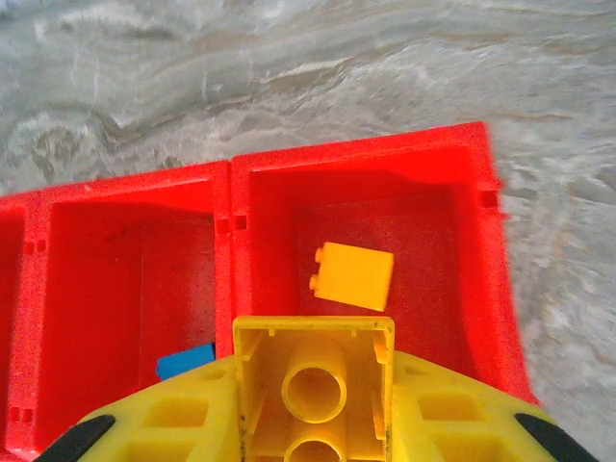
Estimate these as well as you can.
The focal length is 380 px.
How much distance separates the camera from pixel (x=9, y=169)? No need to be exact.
~13 inches.

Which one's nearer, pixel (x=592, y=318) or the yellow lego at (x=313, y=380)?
The yellow lego at (x=313, y=380).

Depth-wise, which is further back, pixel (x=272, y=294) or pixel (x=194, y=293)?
Pixel (x=194, y=293).

